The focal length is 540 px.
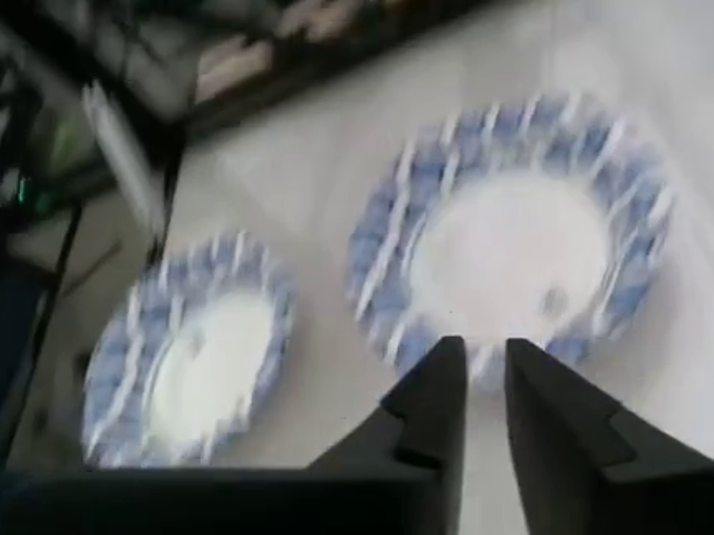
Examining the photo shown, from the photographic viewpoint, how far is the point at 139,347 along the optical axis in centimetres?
44.6

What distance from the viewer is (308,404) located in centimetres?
36.9

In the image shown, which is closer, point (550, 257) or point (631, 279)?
point (631, 279)

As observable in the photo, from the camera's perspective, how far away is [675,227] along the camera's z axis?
0.300m

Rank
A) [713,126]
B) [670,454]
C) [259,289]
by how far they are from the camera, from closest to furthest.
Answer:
[670,454] → [713,126] → [259,289]

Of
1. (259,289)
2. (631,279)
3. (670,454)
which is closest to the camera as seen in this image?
(670,454)

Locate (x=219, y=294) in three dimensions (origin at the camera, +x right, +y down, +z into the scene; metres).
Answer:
(-0.109, 0.022, 0.451)

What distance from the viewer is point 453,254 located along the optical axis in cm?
35.2

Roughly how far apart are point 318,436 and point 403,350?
0.103m

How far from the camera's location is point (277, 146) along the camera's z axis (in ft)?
1.796

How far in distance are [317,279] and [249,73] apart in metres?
0.299

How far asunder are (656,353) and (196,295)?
0.344m

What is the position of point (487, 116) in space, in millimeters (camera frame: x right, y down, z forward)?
(88, -100, 348)

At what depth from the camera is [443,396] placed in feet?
0.247

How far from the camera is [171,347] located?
1.493 ft

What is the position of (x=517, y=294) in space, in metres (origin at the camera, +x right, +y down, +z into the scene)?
(0.100, 0.017, 0.322)

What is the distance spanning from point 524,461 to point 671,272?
10.14 inches

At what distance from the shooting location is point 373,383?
35.1 cm

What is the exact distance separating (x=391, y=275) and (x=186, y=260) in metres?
0.195

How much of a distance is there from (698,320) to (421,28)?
381 millimetres

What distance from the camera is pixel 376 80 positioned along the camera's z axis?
0.524 meters

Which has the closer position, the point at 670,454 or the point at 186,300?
the point at 670,454

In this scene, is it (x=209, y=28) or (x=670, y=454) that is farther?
(x=209, y=28)
